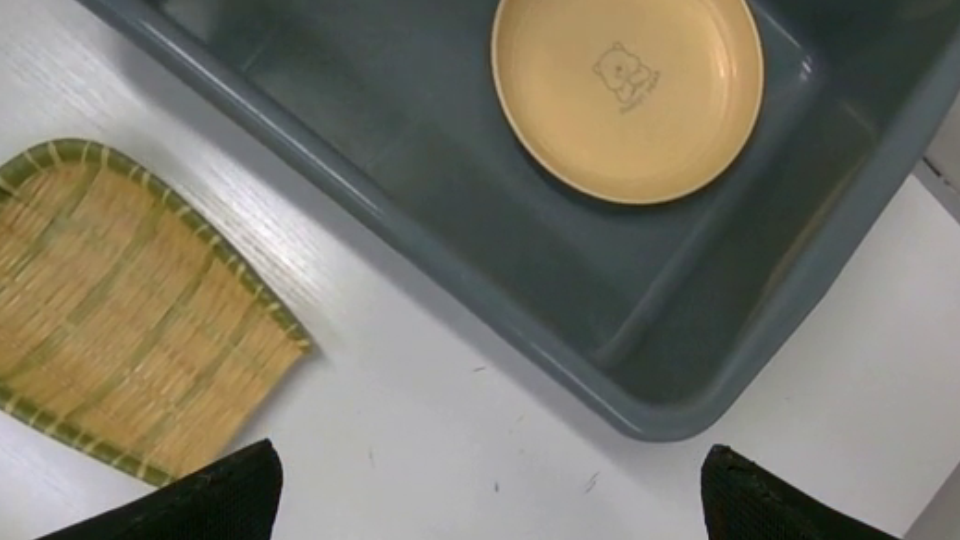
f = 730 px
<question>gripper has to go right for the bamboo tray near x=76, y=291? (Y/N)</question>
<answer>N</answer>
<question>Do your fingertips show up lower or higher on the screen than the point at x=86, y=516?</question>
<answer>higher</answer>
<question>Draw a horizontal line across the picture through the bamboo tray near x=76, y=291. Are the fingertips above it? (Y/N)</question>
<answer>N</answer>
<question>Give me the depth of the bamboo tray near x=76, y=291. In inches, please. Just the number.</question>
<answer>18.3</answer>
